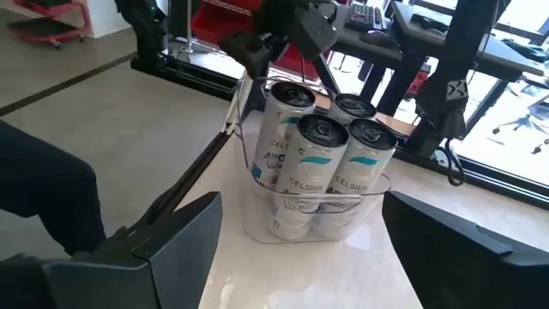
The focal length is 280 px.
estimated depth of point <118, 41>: 273 centimeters
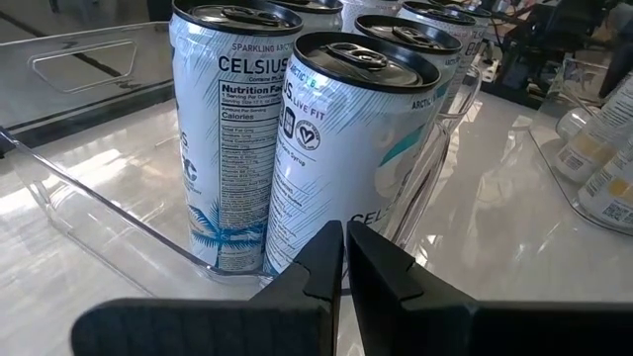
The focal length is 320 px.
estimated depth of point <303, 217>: 13 centimeters
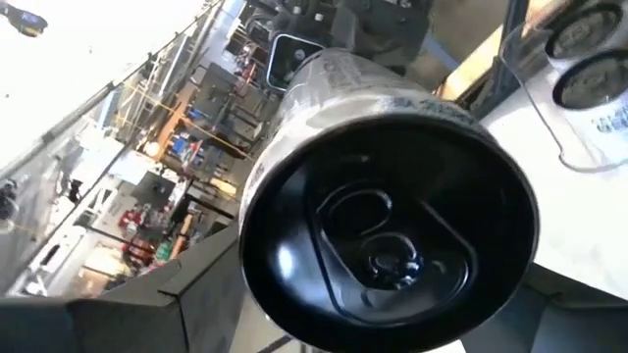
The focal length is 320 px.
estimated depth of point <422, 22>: 19 centimeters
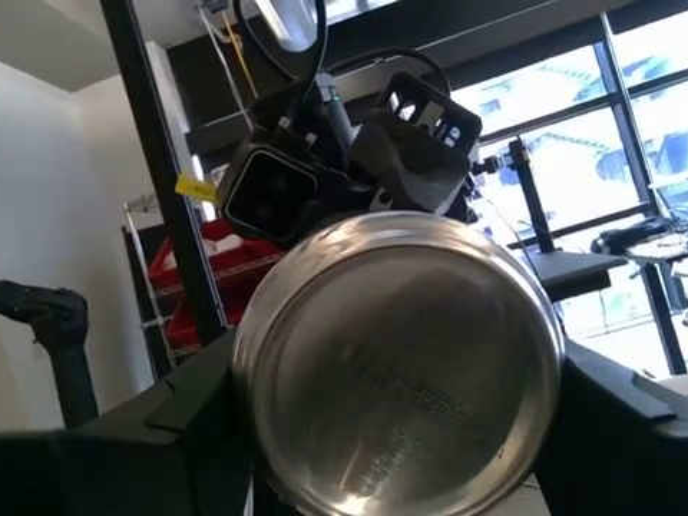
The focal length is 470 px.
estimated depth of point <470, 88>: 333 centimeters
